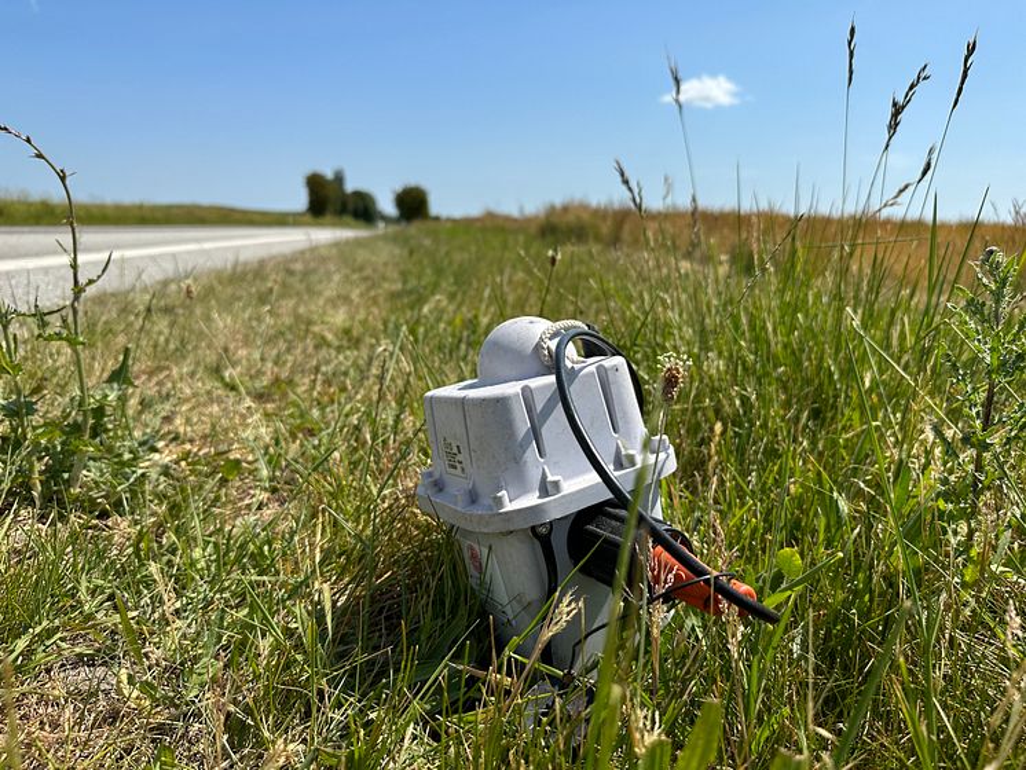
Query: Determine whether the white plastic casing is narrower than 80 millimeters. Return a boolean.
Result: False
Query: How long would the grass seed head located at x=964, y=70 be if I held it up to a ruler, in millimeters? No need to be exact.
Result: 69
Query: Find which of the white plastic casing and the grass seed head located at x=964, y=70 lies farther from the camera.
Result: grass seed head
